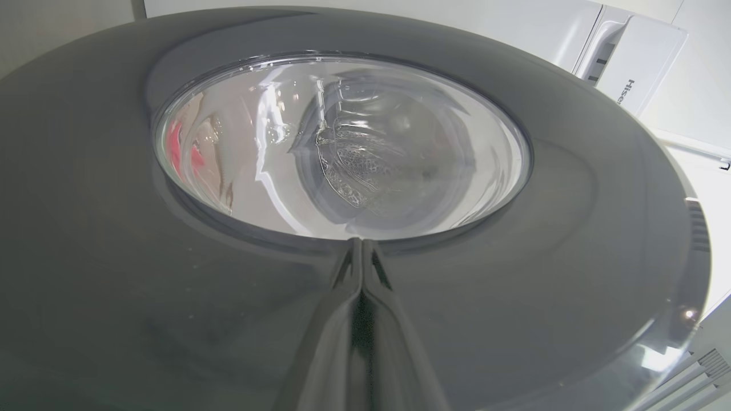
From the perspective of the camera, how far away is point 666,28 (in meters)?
0.35

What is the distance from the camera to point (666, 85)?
15.44 inches

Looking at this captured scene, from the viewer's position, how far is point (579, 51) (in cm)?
38.3

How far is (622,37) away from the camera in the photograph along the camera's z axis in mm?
366

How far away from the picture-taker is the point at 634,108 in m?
0.42

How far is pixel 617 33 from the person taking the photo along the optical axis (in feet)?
1.20

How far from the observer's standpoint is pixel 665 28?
1.157ft

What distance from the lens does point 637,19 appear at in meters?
0.35
